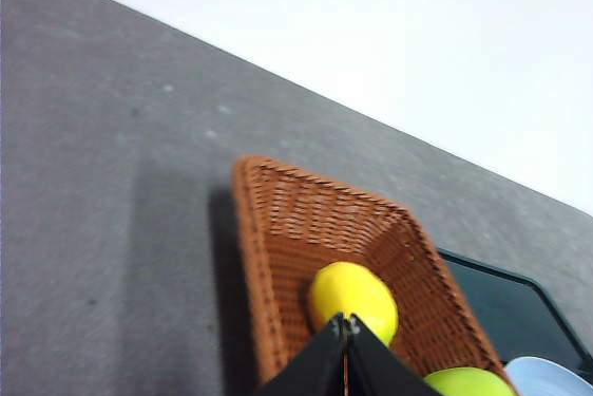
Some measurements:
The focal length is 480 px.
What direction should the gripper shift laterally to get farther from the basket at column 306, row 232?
right

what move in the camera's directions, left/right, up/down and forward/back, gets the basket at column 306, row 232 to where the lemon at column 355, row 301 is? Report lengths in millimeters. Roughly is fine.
42 millimetres right / 46 millimetres down / 114 millimetres back

